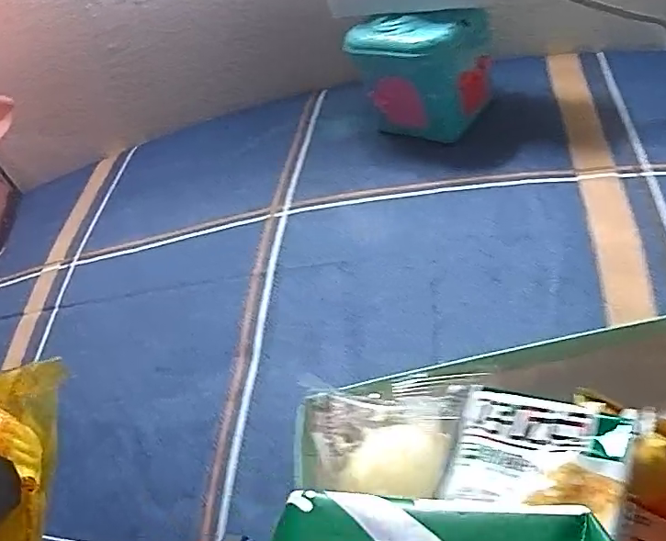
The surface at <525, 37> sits 42.7 cm from the camera.
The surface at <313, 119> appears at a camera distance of 45.9 cm.
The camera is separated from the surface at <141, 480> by 28.8 cm.
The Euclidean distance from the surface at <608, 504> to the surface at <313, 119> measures 38.3 cm.
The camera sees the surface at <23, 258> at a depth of 50.1 cm.
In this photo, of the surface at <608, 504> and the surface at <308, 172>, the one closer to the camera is the surface at <608, 504>.
